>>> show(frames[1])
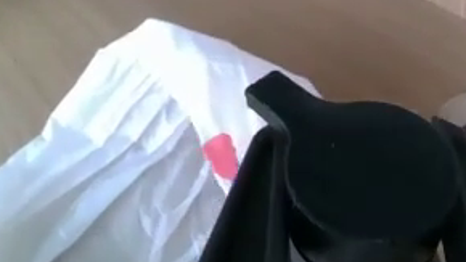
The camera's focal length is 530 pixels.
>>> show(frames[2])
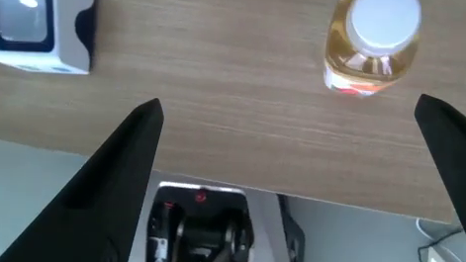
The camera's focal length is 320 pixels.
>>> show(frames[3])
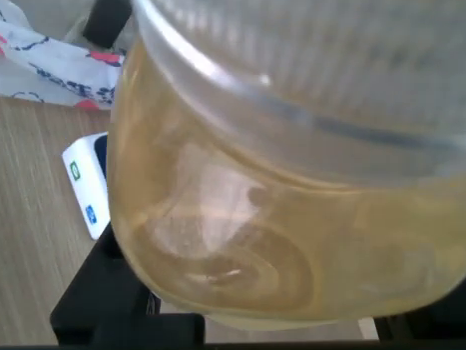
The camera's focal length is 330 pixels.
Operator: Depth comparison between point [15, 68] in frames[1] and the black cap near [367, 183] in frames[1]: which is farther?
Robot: Point [15, 68] in frames[1].
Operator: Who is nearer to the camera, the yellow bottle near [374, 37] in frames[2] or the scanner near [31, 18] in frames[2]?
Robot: The yellow bottle.
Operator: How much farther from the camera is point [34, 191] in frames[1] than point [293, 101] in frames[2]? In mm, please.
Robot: 83 mm.
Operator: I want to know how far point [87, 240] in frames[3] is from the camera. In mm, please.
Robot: About 327 mm.
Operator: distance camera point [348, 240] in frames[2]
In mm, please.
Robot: About 1001 mm.
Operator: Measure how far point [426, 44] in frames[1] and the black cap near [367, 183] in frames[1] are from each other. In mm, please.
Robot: About 363 mm.
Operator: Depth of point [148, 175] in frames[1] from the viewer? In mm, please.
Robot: About 429 mm.
